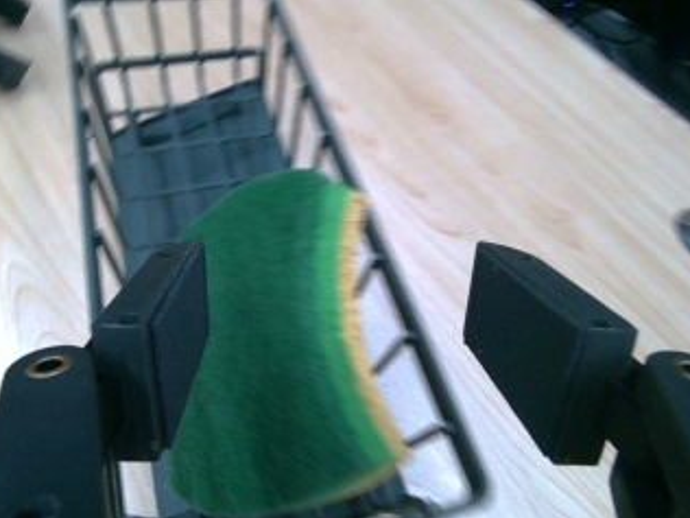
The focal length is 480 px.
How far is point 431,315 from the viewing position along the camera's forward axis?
0.262 m

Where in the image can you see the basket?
[164, 162]

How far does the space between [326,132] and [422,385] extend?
5.28 inches

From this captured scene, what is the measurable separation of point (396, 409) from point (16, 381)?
19.3 centimetres

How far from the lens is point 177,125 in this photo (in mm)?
256

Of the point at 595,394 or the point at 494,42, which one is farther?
the point at 494,42

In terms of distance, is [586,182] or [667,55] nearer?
[586,182]

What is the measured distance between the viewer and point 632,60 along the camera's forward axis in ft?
5.269

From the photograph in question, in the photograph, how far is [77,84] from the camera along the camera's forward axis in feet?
0.545

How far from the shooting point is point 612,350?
0.073 m

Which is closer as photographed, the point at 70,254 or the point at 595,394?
the point at 595,394

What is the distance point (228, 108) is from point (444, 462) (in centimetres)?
21.2

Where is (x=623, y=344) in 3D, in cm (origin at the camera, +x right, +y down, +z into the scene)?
(4.0, 1.2, 7.2)

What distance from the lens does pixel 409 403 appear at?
234mm

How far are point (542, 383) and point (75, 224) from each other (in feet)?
0.806

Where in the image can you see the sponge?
[284, 359]

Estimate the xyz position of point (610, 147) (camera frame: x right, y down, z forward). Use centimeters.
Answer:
(19.0, -8.1, 36.2)

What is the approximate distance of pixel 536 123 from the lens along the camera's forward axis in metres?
0.360

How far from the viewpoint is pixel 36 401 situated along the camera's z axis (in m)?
0.057
